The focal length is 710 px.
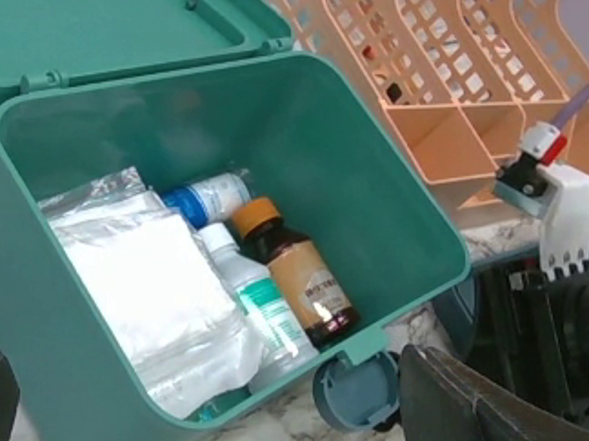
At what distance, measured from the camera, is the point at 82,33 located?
15.36 inches

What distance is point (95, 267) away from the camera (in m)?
0.307

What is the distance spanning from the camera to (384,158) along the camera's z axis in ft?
1.343

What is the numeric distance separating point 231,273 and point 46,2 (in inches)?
7.22

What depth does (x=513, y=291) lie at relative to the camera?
389 mm

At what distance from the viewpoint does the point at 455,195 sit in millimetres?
520

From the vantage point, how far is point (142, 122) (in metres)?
0.359

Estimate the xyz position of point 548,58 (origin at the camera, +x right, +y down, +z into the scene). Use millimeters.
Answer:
(251, -159, 741)

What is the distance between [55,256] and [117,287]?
4.5 cm

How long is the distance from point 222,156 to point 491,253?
280 millimetres

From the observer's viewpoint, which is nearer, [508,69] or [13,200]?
[13,200]

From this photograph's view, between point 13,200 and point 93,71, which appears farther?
point 93,71

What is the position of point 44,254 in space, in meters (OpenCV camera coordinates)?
(-0.098, 0.013, 0.272)

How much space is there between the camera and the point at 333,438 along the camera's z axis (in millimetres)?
430

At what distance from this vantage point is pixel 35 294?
0.289 meters

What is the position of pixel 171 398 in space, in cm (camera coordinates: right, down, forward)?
(-5.2, 7.6, 29.6)

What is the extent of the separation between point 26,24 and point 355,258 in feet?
0.753

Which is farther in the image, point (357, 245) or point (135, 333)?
point (357, 245)

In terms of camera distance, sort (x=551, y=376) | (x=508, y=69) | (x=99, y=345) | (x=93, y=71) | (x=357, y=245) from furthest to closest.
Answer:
(x=508, y=69) → (x=357, y=245) → (x=551, y=376) → (x=93, y=71) → (x=99, y=345)

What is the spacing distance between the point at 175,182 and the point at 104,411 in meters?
0.188

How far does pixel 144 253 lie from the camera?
0.327 metres

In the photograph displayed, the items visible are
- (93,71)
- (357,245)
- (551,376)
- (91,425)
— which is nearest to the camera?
(91,425)
